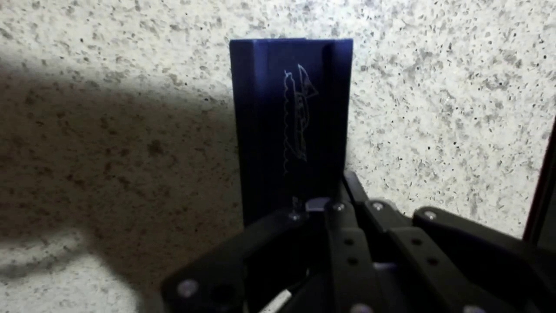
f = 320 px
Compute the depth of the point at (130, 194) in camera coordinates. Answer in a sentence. The z-distance from the camera to the point at (130, 194) is 29 cm.
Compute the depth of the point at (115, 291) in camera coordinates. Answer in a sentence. The z-distance from the camera to the point at (115, 291) is 32 cm.
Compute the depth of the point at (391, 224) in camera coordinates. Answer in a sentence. The z-distance from the camera to the point at (391, 224) is 11 cm.
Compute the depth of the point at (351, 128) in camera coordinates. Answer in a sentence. The z-distance from the camera to the point at (351, 128) is 28 cm.
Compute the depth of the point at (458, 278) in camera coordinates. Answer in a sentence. The z-distance from the camera to the point at (458, 278) is 8 cm.
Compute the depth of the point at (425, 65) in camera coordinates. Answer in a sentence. The z-distance from the camera to the point at (425, 65) is 26 cm.
